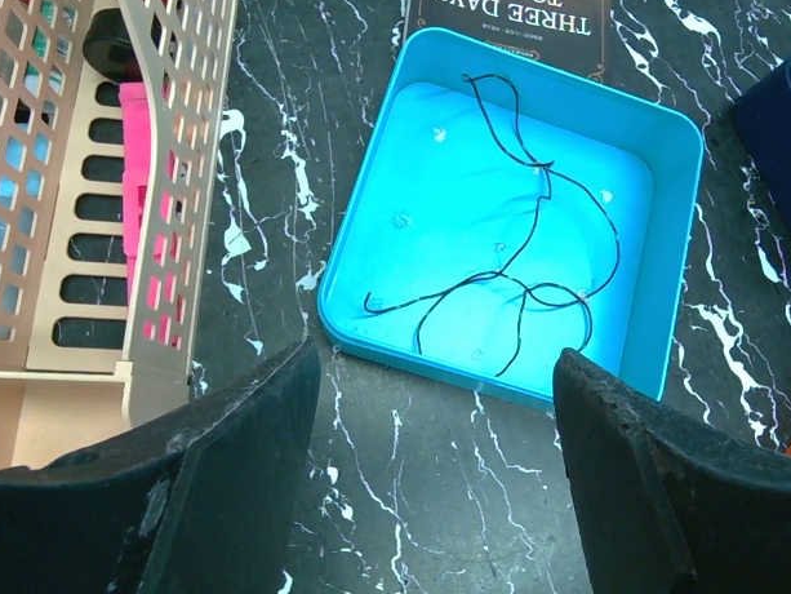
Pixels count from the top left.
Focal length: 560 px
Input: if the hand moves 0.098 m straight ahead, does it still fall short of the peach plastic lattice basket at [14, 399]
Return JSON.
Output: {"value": false}
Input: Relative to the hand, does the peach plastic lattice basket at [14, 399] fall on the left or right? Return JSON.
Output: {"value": "left"}
